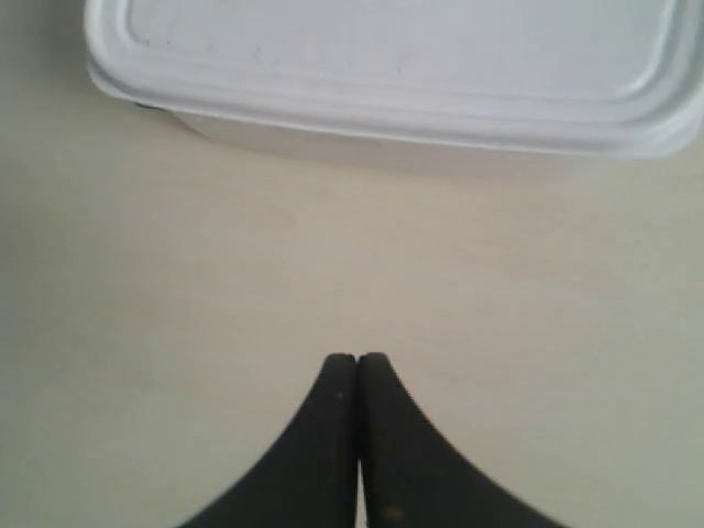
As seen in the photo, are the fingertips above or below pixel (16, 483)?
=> above
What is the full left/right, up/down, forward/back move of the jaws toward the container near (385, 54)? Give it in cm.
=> 0.9 to the right, 7.0 up, 5.9 forward
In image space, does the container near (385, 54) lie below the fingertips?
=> no
